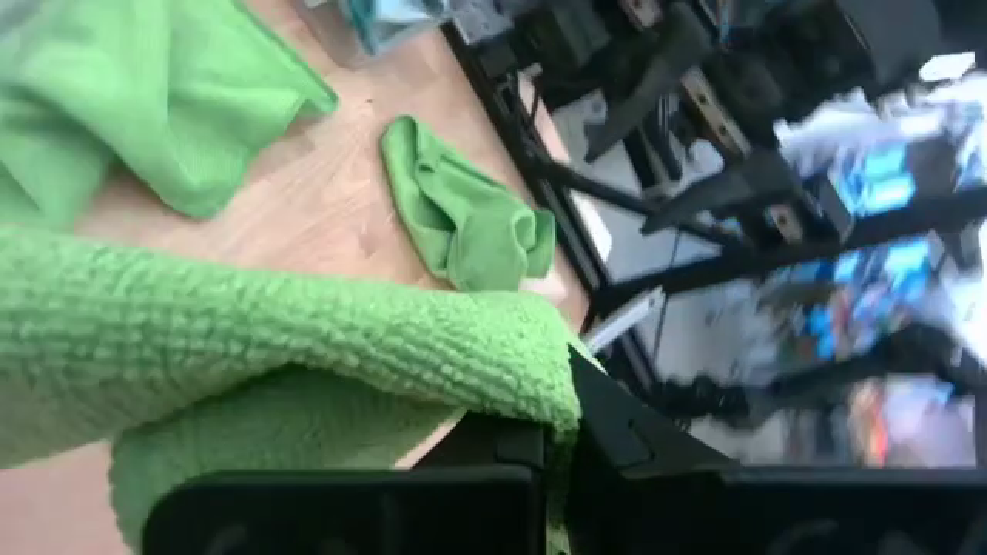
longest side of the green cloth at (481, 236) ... 187 millimeters
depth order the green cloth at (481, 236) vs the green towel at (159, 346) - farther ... The green cloth
